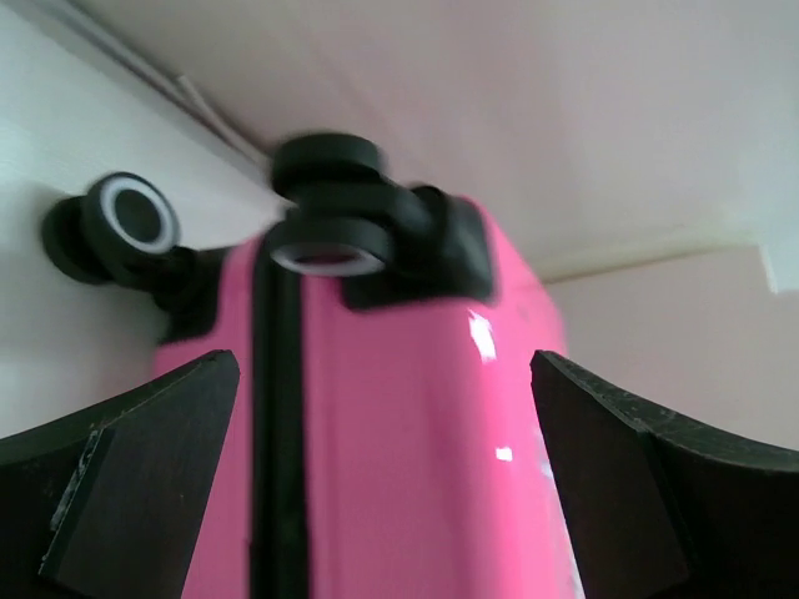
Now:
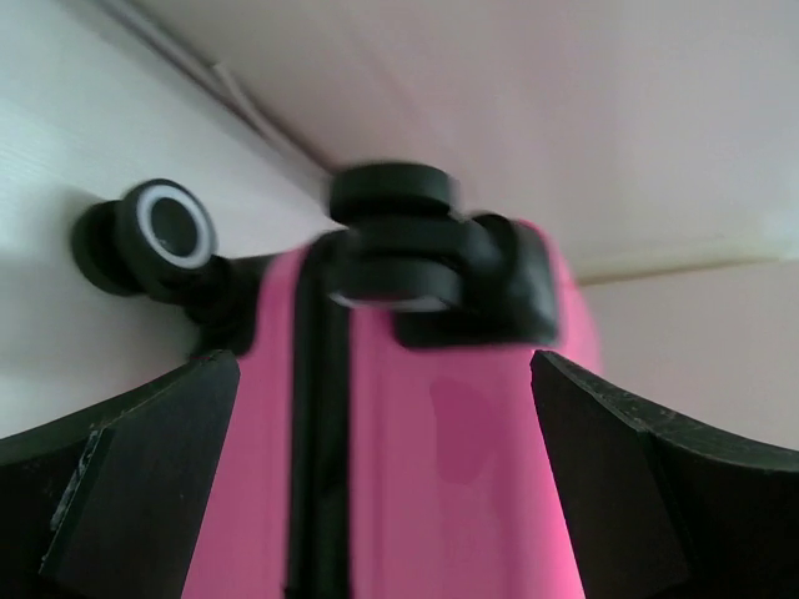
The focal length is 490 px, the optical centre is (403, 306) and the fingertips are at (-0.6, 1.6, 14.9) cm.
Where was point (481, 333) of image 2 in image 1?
[420, 292]
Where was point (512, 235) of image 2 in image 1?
[442, 201]
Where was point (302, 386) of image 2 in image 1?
[261, 354]
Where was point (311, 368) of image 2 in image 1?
[268, 338]
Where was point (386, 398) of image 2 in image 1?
[338, 360]
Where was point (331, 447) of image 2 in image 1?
[288, 409]
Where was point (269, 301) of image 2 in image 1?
[229, 285]
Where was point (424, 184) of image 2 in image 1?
[353, 151]
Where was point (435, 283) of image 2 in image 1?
[365, 238]
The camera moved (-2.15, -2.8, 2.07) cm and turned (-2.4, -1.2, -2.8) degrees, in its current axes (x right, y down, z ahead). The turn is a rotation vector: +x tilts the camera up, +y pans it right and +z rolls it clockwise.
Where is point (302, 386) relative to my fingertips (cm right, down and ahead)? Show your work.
In image 1: (261, 354)
Lens distortion: small
With the camera's turn undone = (261, 354) rotated by (2.4, 1.2, 2.8) degrees = (271, 326)
Shift in y = 326 - 386 = -60 px
Pixels from centre = 326 - 306 = 20 px
Depth = (focal length * move down - pixels from centre * move ahead) / shift = (490 * (-2.8) - 20 * 2.07) / (-60) = (-1372 - 41.4) / (-60) = -1413.4 / (-60) = 23.6 cm
Right of the camera = (x - centre x) * depth / focal length = (302 - 403) * 23.6 / 490 = -4.9 cm
Down from the camera = (y - centre y) * depth / focal length = (386 - 306) * 23.6 / 490 = 3.9 cm
From the fingertips = (right, down, depth) - fingertips = (-4.9, 3.9, 23.6) - (-0.6, 1.6, 14.9) = (-4.3, 2.3, 8.7) cm
Is that point where the fingertips would close? no
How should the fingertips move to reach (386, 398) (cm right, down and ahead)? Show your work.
In image 1: (338, 360)
Lens distortion: small
With the camera's turn undone = (338, 360) rotated by (2.4, 1.2, 2.8) degrees = (347, 336)
Shift in y = 336 - 398 = -62 px
Pixels from centre = 336 - 306 = 30 px
Depth = (focal length * move down - pixels from centre * move ahead) / shift = (490 * (-2.8) - 30 * 2.07) / (-62) = (-1372 - 62.1) / (-62) = -1434.1 / (-62) = 23.1 cm
Right of the camera = (x - centre x) * depth / focal length = (386 - 403) * 23.1 / 490 = -0.8 cm
Down from the camera = (y - centre y) * depth / focal length = (398 - 306) * 23.1 / 490 = 4.3 cm
From the fingertips = (right, down, depth) - fingertips = (-0.8, 4.3, 23.1) - (-0.6, 1.6, 14.9) = (-0.2, 2.7, 8.2) cm
Is that point where the fingertips would close? no
